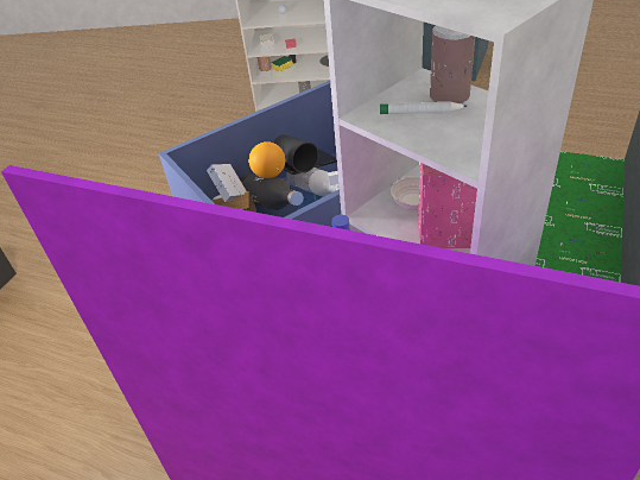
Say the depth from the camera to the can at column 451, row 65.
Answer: Roughly 93 centimeters from the viewpoint.
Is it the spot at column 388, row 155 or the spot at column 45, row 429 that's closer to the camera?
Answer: The spot at column 388, row 155 is the nearer one.
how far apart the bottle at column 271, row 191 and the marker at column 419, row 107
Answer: Looks like 48 centimeters.
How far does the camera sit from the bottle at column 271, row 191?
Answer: About 135 centimeters.
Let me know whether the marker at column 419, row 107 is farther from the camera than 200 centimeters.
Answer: No
